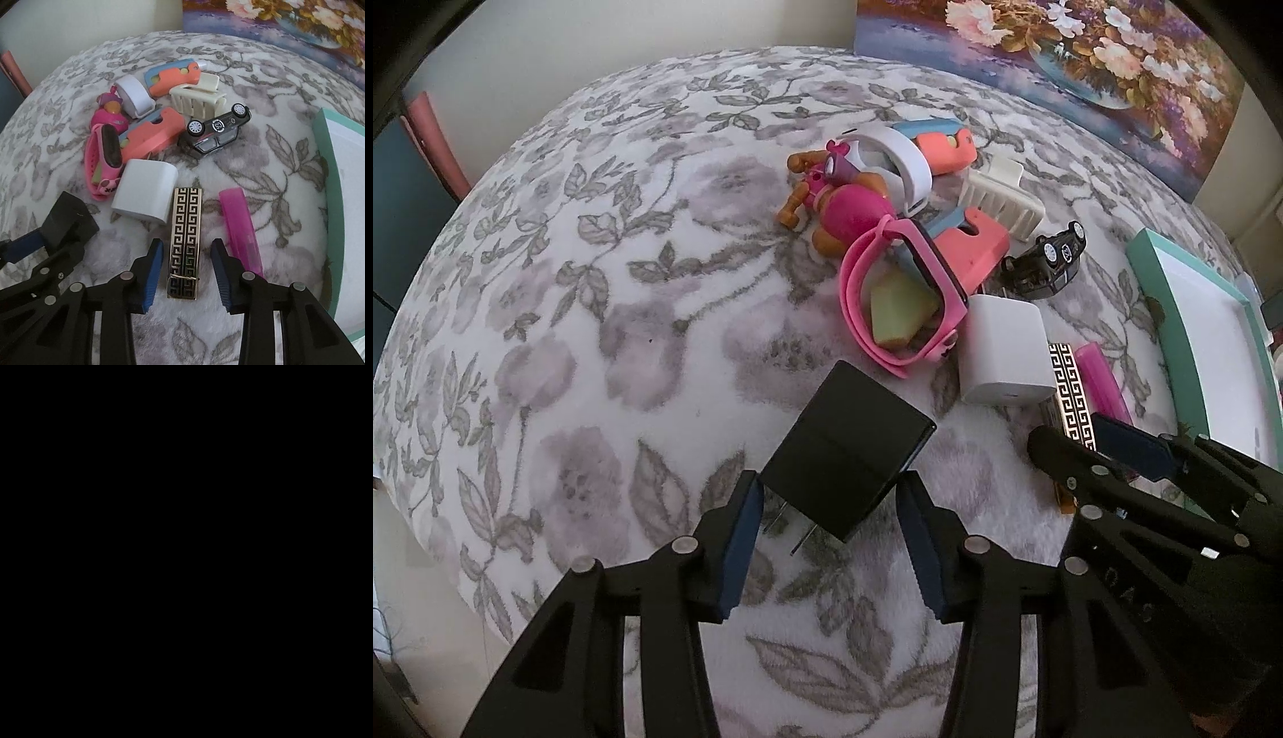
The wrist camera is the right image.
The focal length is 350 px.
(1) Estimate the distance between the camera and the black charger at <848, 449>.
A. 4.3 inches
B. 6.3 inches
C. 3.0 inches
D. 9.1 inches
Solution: A. 4.3 inches
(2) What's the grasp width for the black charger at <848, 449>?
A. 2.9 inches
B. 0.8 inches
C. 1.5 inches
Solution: C. 1.5 inches
